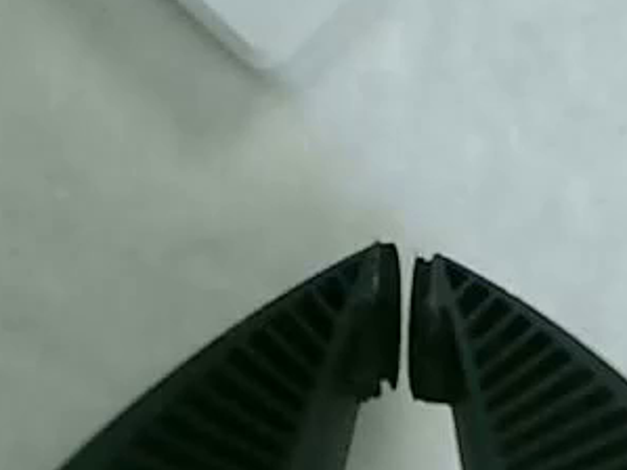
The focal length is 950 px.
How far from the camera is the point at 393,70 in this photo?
13.5cm

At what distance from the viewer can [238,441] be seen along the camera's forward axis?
0.311 feet

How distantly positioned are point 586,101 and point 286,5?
45mm

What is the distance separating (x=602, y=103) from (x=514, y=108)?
13 millimetres

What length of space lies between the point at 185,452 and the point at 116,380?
0.161ft

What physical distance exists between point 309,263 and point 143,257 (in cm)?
2.3

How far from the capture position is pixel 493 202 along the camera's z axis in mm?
133

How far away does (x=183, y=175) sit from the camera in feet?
0.455

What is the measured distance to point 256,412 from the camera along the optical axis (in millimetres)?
99

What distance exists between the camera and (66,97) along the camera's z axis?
5.55 inches

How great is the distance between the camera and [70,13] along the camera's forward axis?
14.1 centimetres

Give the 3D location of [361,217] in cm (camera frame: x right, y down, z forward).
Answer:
(0.7, -0.2, 13.6)

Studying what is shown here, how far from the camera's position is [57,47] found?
0.141m

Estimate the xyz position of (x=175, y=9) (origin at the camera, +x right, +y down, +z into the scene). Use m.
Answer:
(-0.020, -0.033, 0.139)

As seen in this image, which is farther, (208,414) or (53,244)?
(53,244)

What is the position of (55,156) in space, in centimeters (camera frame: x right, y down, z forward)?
(-3.7, -1.1, 14.1)

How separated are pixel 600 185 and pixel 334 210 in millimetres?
38

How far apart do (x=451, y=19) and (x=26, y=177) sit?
0.065m

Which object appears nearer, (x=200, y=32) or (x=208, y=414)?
(x=208, y=414)

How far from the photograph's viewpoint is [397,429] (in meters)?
0.135

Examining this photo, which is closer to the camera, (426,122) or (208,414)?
(208,414)
